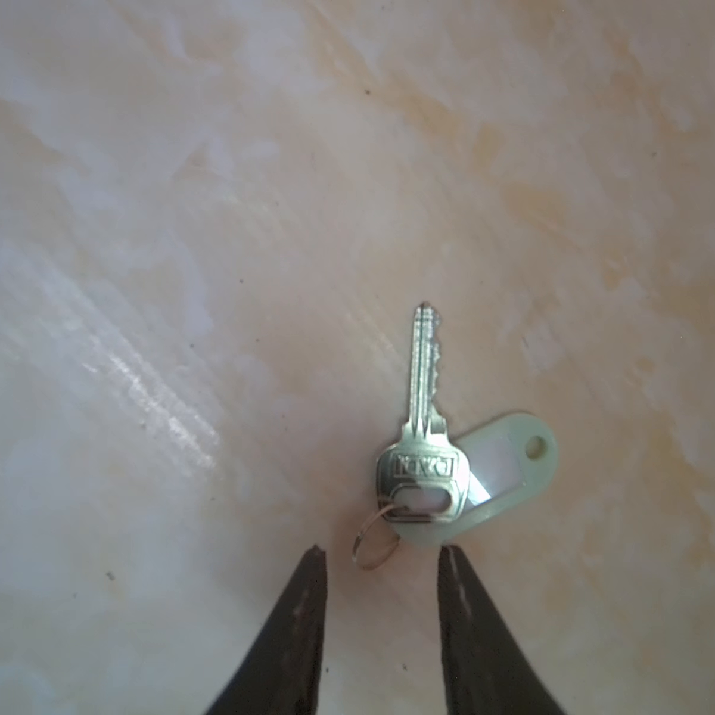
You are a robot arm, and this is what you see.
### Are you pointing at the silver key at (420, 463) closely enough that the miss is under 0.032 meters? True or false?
true

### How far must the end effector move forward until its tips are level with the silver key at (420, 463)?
2 centimeters

